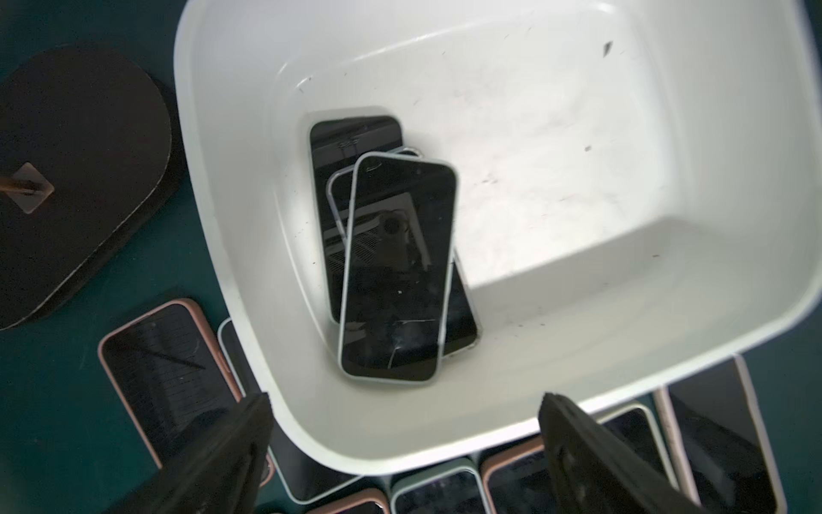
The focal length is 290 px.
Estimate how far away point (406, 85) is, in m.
0.23
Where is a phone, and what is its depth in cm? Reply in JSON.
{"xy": [398, 259], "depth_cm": 18.9}
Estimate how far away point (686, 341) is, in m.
0.18
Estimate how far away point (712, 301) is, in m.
0.20
